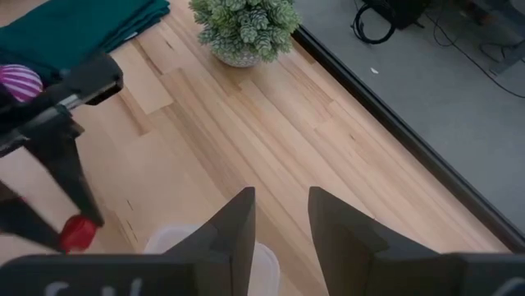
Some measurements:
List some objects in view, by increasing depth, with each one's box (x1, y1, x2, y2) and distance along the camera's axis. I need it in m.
1. white plastic bowl: [144, 225, 280, 296]; 0.245 m
2. green potted plant: [189, 0, 300, 67]; 0.337 m
3. dark green cloth: [0, 0, 169, 82]; 0.364 m
4. black cable: [351, 0, 395, 44]; 1.957 m

